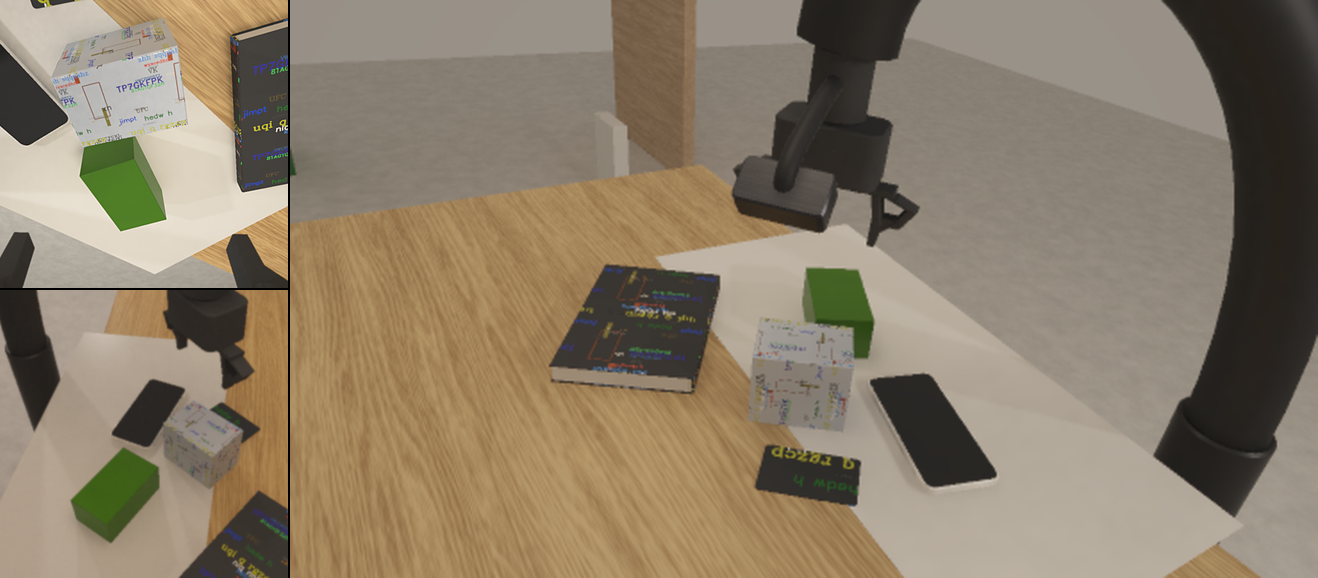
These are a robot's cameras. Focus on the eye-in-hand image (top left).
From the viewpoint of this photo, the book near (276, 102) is 0.275 metres away.
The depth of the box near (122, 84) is 0.190 metres.
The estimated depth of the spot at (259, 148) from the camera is 0.312 metres.
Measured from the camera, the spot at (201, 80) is 0.275 metres away.
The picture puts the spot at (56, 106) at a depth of 0.270 metres.
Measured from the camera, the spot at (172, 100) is 0.201 metres away.
